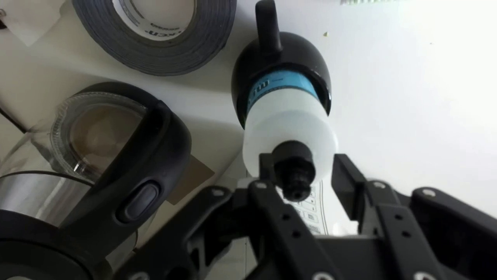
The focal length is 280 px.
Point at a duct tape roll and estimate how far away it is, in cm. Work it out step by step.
Pixel: (163, 49)
Opposite edges: (92, 37), (227, 37)
Size in pixels = 227 - 92 = 135 px
Real size ≈ 13.5 cm
Distance from the camera = focal length · real size / size in pixels = 280 · 13.5 / 135 = 28.0 cm
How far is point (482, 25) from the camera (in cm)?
32.7
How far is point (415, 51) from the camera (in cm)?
34.3
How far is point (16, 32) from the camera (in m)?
0.313
